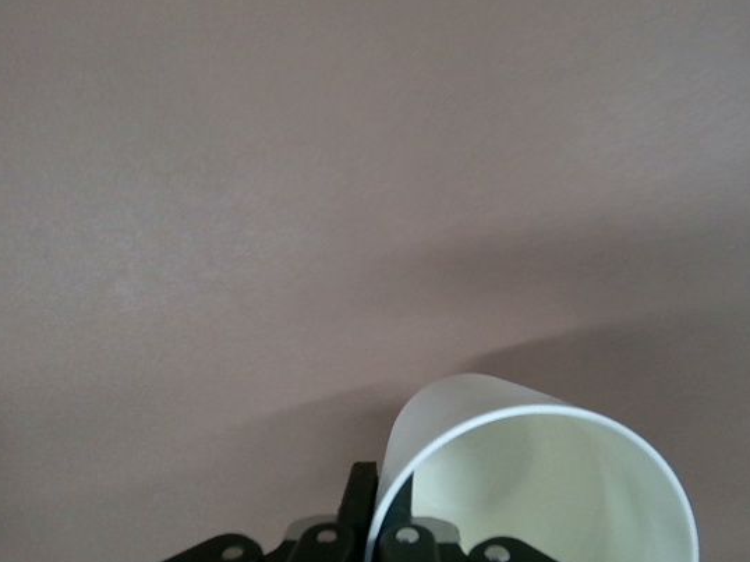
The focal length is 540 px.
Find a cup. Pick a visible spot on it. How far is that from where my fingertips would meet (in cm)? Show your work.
Where the fingertips would meet: at (380, 514), depth ≈ 16.4 cm
Cup: at (503, 460), depth ≈ 20.3 cm
Ahead = object depth - fingertip depth = 20.3 - 16.4 = 3.9 cm
Right of the fingertips ≈ 4.4 cm
Down from the fingertips ≈ -0.5 cm
Straight-line distance = √(ahead² + right² + down²) = √(3.9² + 4.4² + (-0.5)²) = 5.9 cm
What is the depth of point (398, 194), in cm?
24.2
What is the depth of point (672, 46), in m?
0.24
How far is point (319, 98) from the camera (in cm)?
23.6
